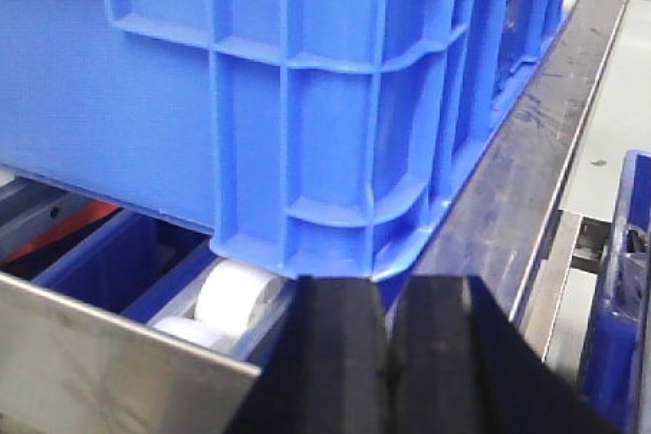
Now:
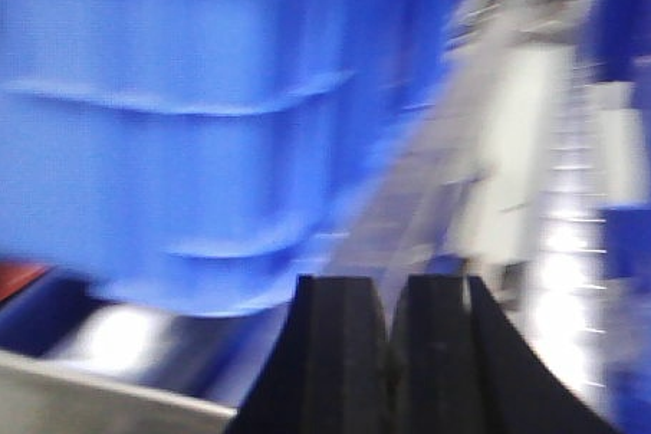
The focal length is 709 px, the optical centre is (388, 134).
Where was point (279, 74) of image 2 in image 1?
[398, 27]
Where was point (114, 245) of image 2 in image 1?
[214, 199]
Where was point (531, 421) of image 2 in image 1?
on the gripper
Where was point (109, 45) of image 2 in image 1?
out of view
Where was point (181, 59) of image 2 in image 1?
[291, 6]
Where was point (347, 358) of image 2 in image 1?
on the gripper
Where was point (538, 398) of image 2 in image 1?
on the gripper
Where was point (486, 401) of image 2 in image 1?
on the gripper
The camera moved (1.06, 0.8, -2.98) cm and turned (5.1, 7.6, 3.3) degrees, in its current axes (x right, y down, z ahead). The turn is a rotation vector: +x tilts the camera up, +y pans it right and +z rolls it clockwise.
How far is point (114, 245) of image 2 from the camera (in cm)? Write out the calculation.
In image 1: (214, 199)
Lens distortion: small
Corrected for the turn = (214, 199) rotated by (-5.1, -7.6, -3.3) degrees = (113, 281)
Shift in y = 281 − 245 = 36 px
Pixels from centre = 281 − 134 = 147 px
Depth = (focal length × move down − pixels from centre × move ahead) ÷ shift = (709 × 0.8 − 147 × (-2.98)) ÷ 36 = (567.2 − (-438.06)) ÷ 36 = 1005.26 ÷ 36 = 27.9 cm
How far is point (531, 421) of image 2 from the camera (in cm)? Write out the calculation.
In image 1: it moves with the camera, so can't triangulate
Depth ≈ 7.6 cm
